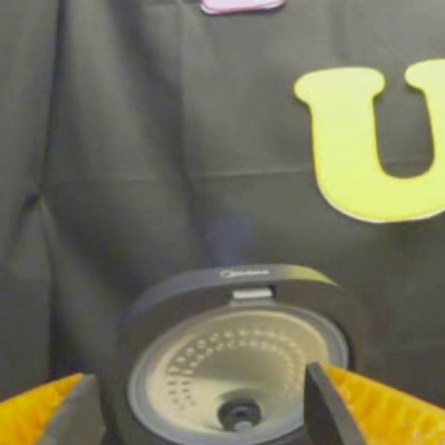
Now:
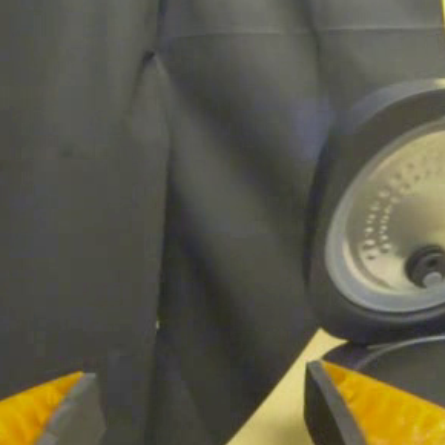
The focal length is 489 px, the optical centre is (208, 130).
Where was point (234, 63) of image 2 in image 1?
[111, 203]
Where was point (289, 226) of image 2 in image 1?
hidden
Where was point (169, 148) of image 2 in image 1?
[54, 280]
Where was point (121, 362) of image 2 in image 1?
out of view
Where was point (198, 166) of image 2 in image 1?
[80, 299]
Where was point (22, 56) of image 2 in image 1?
out of view
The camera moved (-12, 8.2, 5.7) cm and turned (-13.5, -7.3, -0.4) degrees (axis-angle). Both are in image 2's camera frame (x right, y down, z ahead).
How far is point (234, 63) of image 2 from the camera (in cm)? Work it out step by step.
In image 1: (111, 203)
Lens distortion: too large to triangulate
Depth: about 93.9 cm
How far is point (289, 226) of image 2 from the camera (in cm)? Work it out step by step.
In image 1: hidden, so can't triangulate
Depth: about 91.7 cm
